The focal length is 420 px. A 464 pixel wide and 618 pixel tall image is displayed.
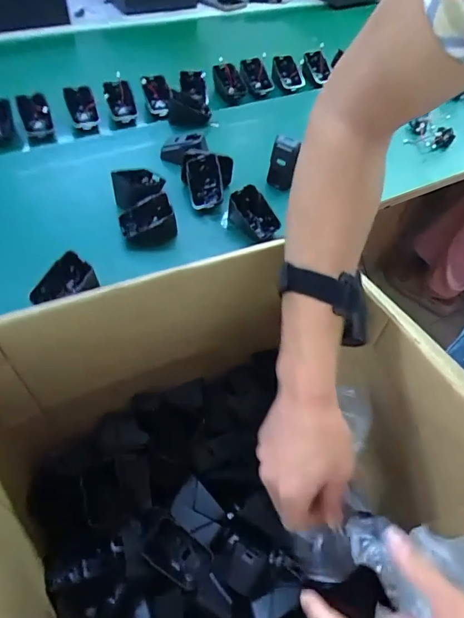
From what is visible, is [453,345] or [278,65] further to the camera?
[278,65]

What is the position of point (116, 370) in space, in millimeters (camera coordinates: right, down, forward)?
(-130, 70, 468)

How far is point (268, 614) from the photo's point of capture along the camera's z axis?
1.353 ft

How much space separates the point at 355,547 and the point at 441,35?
35.7cm

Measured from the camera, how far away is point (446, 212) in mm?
1276

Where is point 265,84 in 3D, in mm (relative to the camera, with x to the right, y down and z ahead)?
(60, -411, 758)

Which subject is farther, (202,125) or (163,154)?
(202,125)

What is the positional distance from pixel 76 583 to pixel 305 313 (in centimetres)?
36.0

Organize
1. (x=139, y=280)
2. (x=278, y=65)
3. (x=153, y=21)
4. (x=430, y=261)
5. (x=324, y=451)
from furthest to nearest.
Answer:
1. (x=430, y=261)
2. (x=153, y=21)
3. (x=278, y=65)
4. (x=139, y=280)
5. (x=324, y=451)

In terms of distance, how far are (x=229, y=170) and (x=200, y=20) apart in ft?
2.264

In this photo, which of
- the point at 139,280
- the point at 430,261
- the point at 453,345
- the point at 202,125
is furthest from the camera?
the point at 430,261

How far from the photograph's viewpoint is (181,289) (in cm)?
41.4

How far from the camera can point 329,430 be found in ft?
1.073

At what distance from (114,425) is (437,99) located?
18.09 inches

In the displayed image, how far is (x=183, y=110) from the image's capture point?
2.202 feet

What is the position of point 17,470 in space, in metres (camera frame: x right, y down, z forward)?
(-0.225, 0.169, 0.435)

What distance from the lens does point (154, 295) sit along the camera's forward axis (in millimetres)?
403

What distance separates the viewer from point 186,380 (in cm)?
56.3

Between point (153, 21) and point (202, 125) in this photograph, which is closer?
point (202, 125)

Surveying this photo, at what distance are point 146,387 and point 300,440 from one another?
0.861 feet

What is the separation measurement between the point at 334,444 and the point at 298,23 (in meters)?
1.194

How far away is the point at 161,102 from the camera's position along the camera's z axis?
69.8 cm

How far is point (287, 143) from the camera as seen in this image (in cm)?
55.3
